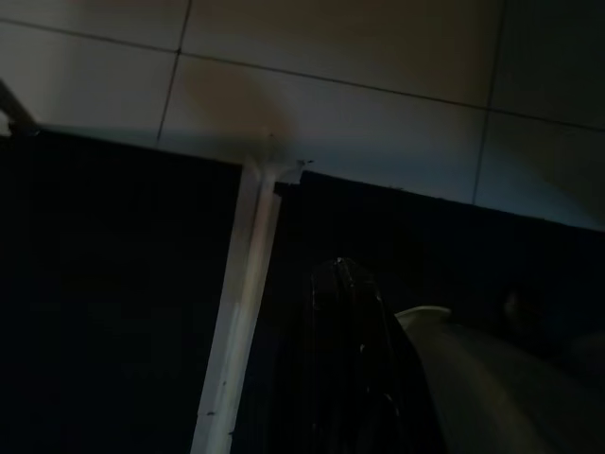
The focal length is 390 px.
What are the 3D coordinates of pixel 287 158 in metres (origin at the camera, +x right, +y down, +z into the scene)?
(-0.032, -0.117, 0.648)

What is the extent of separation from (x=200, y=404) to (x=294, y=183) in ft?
1.276

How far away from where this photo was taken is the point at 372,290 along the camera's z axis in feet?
0.289

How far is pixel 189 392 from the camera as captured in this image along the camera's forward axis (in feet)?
2.004

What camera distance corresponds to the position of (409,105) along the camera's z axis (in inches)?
26.44

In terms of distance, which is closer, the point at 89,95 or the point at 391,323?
the point at 391,323

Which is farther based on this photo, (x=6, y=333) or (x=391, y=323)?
(x=6, y=333)

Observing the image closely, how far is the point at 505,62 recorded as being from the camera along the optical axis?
687 millimetres

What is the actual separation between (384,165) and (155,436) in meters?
0.576

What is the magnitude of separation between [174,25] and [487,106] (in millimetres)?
579

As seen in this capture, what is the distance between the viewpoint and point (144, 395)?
1.998 ft

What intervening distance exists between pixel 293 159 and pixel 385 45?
0.906ft

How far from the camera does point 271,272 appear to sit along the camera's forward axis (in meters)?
0.627

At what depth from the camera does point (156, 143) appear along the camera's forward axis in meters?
0.653

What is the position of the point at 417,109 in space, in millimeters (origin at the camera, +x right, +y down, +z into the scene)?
(194, -208, 671)

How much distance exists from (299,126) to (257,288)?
28.2 cm

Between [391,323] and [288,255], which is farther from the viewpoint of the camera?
[288,255]

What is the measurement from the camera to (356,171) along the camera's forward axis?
64.6cm

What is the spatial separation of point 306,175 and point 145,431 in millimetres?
488

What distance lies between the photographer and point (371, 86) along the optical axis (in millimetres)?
675

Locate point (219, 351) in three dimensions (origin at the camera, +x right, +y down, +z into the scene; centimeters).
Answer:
(-14.0, 20.0, 61.6)
